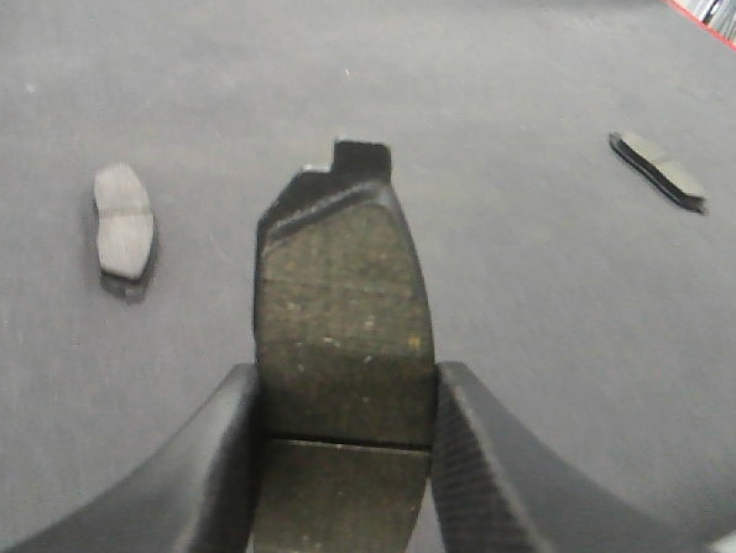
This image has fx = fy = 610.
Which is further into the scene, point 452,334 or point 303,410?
Point 452,334.
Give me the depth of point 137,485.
Approx. 8.2 centimeters.
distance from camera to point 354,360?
Approx. 11.7 centimeters.
